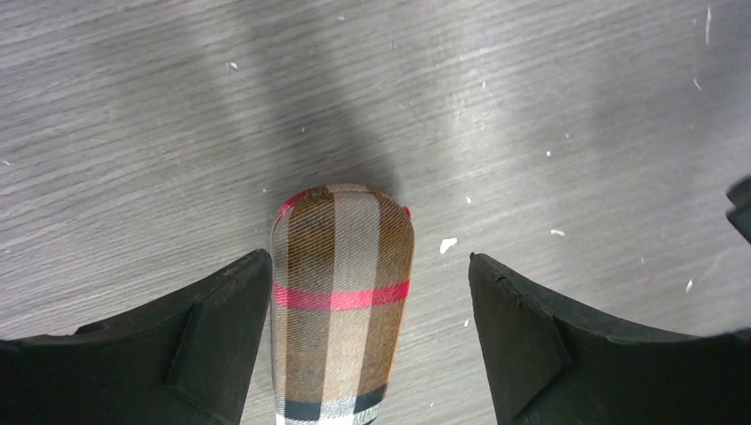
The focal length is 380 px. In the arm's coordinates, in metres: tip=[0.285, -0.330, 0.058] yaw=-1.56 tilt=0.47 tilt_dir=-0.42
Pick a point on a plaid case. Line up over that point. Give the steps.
Plaid case: pixel (343, 234)
Going straight down, the gripper lands at: (366, 255)
Offset right in the image ≈ -0.009 m
Offset up in the image ≈ 0.010 m
Image right, in the arm's axes = (cos(yaw), sin(yaw)) = (cos(-1.56), sin(-1.56)) = (0.011, -1.000)
Image up, in the arm's axes = (-sin(yaw), cos(yaw)) = (1.000, 0.011)
Move = offset right · image right + offset up · image up = -0.009 · (0.011, -1.000) + 0.010 · (1.000, 0.011) = (0.010, 0.009) m
Target = tip + move = (0.285, -0.330) + (0.010, 0.009) = (0.295, -0.321) m
Length of the move = √(0.010² + 0.009²) = 0.013 m
Lined up before the move (within 0.02 m)? 0.013 < 0.02, so yes
